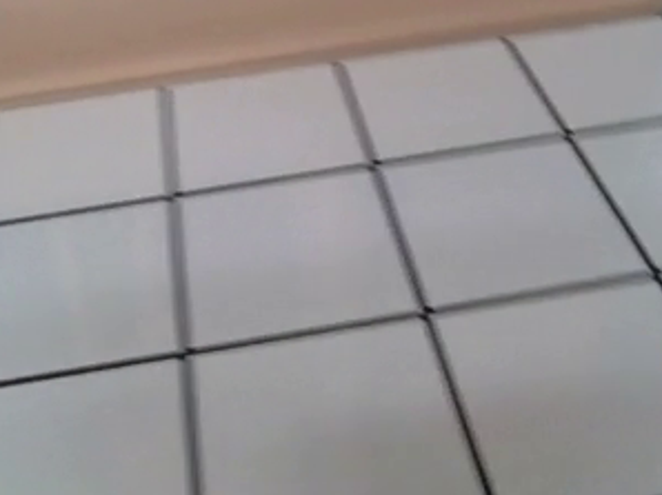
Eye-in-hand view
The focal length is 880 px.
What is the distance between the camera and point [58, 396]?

34.1 centimetres.

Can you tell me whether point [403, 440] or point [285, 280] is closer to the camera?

Point [403, 440].

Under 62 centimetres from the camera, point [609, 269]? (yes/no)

Yes.

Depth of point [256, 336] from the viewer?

35.9 centimetres.

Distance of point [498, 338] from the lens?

35.3 centimetres.

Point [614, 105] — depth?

46.0 centimetres.

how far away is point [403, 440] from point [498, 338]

6.2 centimetres.

